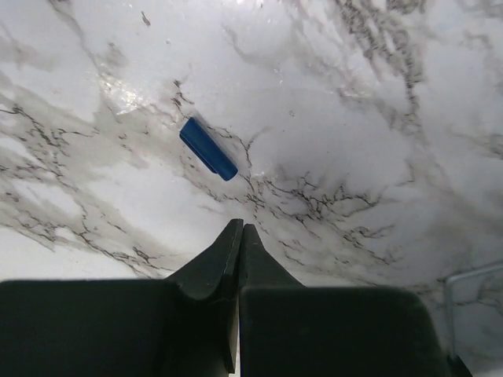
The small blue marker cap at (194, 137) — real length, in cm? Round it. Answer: 4 cm
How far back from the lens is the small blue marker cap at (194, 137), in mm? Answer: 175 mm
